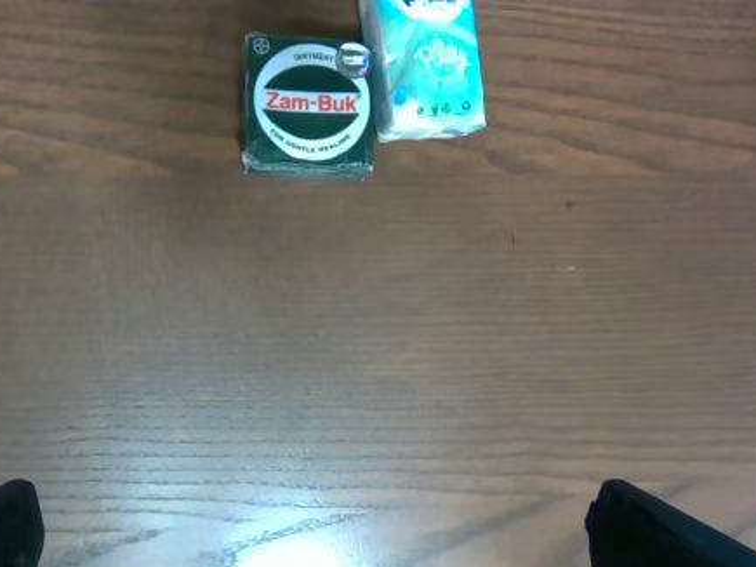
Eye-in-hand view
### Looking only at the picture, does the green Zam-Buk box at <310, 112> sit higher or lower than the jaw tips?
Higher.

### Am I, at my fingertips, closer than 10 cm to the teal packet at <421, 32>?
No.

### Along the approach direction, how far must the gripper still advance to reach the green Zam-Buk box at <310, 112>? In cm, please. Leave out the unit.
21.4

